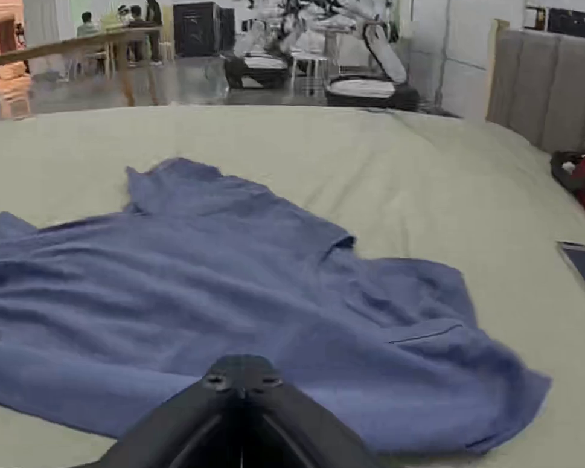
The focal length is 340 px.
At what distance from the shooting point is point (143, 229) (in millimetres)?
384

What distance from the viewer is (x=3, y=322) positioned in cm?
23.5

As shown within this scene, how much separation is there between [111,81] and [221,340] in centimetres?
606.8

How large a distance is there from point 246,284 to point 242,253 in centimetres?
6.2

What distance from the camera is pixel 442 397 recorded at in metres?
0.221

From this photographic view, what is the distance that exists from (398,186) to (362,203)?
100 mm

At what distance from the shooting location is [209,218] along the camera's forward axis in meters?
0.420

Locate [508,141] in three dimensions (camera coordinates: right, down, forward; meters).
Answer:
(0.638, -0.256, 0.859)

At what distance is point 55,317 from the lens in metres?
0.249

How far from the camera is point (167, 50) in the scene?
631.0cm

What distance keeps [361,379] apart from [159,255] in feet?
0.770

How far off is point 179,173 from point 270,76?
11.295 feet

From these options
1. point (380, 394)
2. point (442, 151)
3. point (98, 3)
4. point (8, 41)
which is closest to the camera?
point (380, 394)

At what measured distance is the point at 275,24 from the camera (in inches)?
135.08

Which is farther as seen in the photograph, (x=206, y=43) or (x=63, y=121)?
(x=206, y=43)

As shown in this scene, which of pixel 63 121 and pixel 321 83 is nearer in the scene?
pixel 63 121

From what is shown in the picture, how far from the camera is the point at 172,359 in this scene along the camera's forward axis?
0.804ft

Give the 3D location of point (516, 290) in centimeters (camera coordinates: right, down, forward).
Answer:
(26.2, 6.8, 34.7)

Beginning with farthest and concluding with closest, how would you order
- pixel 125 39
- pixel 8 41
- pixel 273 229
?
pixel 8 41, pixel 125 39, pixel 273 229

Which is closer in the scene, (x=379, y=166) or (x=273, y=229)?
(x=273, y=229)

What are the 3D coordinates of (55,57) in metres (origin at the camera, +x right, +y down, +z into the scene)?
(-4.582, -3.484, 5.039)

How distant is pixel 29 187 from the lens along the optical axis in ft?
1.594

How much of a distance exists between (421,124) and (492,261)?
661 millimetres
